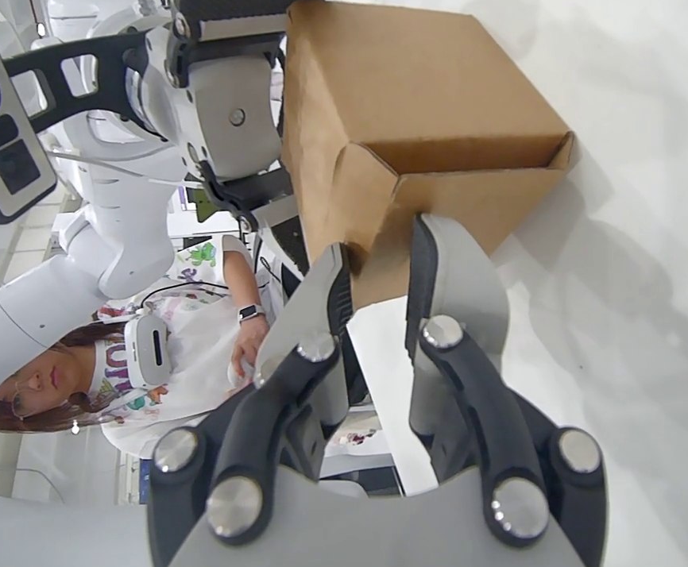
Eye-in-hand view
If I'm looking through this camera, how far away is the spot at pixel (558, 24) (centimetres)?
11.0 centimetres, roughly.
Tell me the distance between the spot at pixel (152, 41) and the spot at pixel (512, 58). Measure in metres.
~0.159 metres
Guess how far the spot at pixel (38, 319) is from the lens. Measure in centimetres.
Looks like 47.7 centimetres.
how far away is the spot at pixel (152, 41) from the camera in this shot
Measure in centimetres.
Roughly 17.0 centimetres.
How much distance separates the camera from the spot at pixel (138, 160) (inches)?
Close to 13.0 inches.
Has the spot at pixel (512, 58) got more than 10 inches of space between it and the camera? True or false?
false
